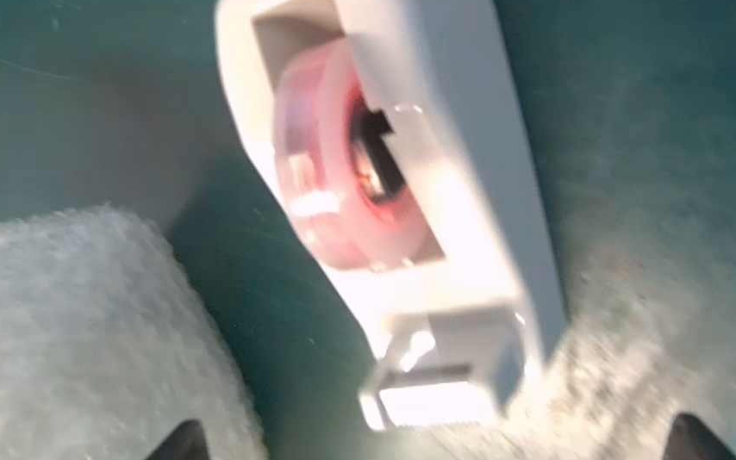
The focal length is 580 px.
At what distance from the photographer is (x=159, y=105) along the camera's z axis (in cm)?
21.7

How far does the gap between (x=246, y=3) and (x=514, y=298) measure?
9.4 centimetres

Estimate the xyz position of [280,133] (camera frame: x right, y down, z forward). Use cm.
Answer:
(-1.9, -2.1, 13.3)

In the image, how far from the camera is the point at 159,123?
0.219 m

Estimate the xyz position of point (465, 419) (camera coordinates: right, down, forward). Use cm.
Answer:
(2.5, 4.1, 14.5)

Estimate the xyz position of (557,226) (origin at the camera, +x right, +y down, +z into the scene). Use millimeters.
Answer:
(55, -2, 162)

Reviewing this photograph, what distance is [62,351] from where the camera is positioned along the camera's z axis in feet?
0.581

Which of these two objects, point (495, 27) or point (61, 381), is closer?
point (495, 27)

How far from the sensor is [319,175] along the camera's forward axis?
130 mm

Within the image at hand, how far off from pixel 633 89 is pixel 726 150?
2.7 cm

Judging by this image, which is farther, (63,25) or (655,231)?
(63,25)

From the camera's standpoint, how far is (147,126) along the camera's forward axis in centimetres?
22.2

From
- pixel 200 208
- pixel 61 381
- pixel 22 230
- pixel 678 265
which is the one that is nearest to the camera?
pixel 678 265

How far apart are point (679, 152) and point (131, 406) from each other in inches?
6.58

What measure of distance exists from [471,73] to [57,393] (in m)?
0.137

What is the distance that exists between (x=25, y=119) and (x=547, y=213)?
0.216m

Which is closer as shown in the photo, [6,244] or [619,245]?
[619,245]

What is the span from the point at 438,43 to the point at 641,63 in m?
0.056

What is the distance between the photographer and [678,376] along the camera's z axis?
15.9cm

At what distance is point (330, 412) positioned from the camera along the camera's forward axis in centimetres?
21.9

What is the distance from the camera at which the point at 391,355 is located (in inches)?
6.29

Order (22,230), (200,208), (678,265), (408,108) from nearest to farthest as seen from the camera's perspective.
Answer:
(408,108), (678,265), (22,230), (200,208)

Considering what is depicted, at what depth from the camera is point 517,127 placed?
155 mm
